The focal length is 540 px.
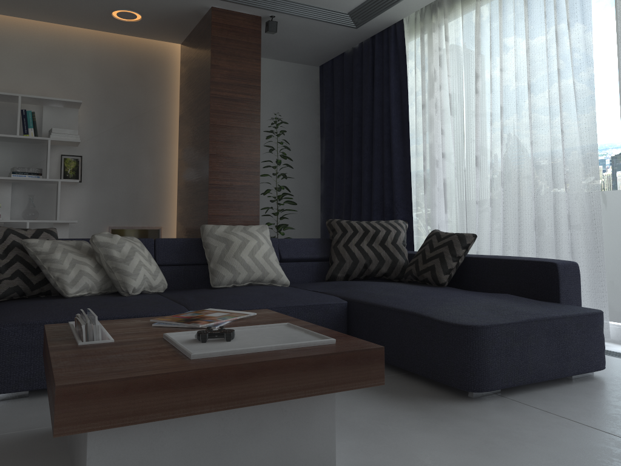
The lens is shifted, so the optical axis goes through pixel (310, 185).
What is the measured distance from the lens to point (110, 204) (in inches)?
202

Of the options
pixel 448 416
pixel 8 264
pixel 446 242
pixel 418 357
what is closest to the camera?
pixel 448 416

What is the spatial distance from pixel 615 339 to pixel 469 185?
57.4 inches

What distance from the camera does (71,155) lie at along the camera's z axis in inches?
197

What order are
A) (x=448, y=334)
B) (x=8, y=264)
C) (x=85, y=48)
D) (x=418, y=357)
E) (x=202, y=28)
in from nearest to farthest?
(x=448, y=334)
(x=418, y=357)
(x=8, y=264)
(x=202, y=28)
(x=85, y=48)

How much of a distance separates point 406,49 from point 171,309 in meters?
3.37

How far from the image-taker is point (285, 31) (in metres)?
5.12

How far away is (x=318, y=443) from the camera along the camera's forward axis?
4.71 ft

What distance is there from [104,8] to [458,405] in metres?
4.19

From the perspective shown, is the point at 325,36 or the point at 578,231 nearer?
the point at 578,231

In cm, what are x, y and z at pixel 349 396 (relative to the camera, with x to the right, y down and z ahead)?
(15, 84, 212)

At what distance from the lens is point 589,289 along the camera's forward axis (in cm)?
323

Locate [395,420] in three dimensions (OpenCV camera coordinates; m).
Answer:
(0.29, 0.81, 1.85)

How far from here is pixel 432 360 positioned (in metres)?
2.23

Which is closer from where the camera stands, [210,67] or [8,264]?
[8,264]

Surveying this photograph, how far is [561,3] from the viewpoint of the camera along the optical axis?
346 centimetres

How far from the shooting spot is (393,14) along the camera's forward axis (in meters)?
4.71

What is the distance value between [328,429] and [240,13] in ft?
12.9

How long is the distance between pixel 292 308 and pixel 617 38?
2.51 m

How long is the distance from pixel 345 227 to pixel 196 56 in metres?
2.27

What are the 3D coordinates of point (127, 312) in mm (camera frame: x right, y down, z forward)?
(-784, 545, 2291)

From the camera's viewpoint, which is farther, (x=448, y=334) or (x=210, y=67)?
(x=210, y=67)

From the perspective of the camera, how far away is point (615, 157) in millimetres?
3224
